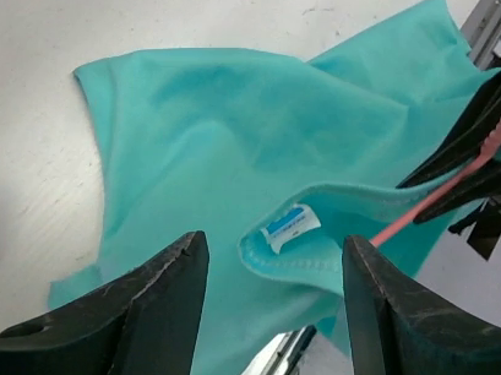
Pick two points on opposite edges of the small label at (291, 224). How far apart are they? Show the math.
True size ≈ 2.4 cm
Endpoints: (267, 240), (313, 211)
Size in the image = sqrt((313 - 267)^2 + (240 - 211)^2) = 54 px
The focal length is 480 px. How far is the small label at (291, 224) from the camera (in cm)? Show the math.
Depth = focal length * true size / size in the image = 480 * 2.4 / 54 = 21.3 cm
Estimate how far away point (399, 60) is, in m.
0.500
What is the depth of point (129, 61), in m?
0.399
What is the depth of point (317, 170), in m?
0.439
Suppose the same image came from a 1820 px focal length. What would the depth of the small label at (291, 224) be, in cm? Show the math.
Depth = focal length * true size / size in the image = 1820 * 2.4 / 54 = 80.9 cm
